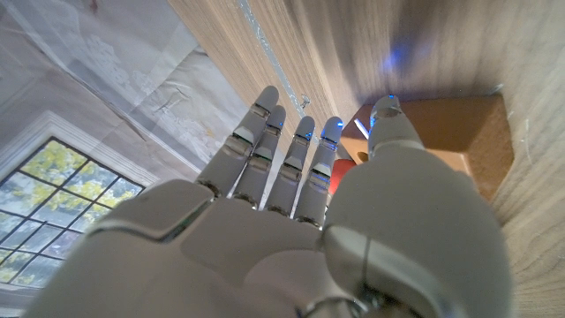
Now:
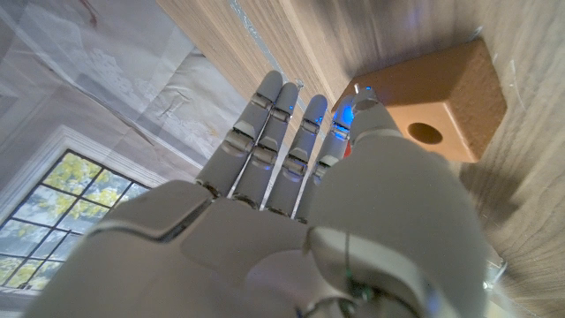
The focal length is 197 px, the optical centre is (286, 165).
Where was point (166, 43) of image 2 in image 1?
[169, 38]
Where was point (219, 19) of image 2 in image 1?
[230, 25]
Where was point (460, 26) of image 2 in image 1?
[481, 80]
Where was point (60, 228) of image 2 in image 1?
[35, 218]
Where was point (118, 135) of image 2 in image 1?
[109, 127]
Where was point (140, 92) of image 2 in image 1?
[137, 85]
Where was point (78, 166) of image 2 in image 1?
[61, 155]
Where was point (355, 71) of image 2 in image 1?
[366, 99]
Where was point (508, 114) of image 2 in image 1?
[515, 165]
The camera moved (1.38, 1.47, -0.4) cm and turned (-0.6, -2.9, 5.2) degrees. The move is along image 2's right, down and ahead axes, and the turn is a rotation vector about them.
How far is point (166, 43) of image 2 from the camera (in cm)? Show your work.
Match in image 1: (169, 38)
Lens distortion: small, but non-square pixels can throw off triangulation
Depth by eye ~ 38.7 cm
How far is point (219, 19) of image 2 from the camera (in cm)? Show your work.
Match in image 1: (230, 25)
Lens distortion: small, but non-square pixels can throw off triangulation
Depth by eye ~ 26.0 cm
